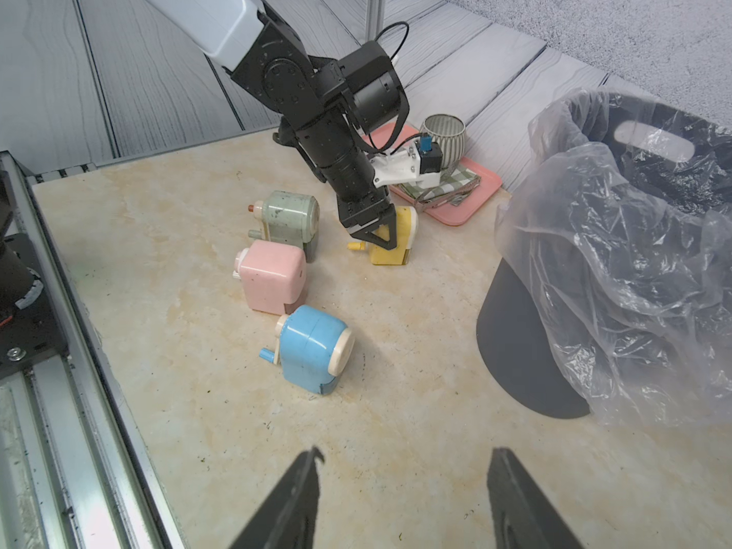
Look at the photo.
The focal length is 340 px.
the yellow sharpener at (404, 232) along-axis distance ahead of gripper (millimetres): 391
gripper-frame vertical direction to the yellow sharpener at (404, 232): down
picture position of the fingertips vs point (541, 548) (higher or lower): higher
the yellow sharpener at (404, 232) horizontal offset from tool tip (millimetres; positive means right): -9
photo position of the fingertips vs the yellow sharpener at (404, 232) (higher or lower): lower
